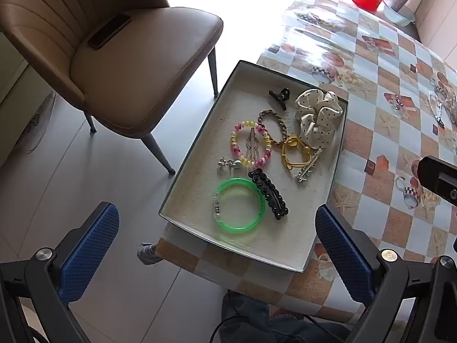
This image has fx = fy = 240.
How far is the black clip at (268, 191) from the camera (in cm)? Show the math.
Real span ≈ 8.1 cm
Opposite edges: (254, 169), (284, 216)
Apparent span = sqrt((284 - 254)^2 + (216 - 169)^2) = 56 px
Distance from the camera = focal length * real span / apparent span = 240 * 8.1 / 56 = 34.7 cm
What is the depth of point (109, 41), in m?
0.671
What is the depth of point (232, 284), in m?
0.290
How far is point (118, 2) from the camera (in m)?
0.707
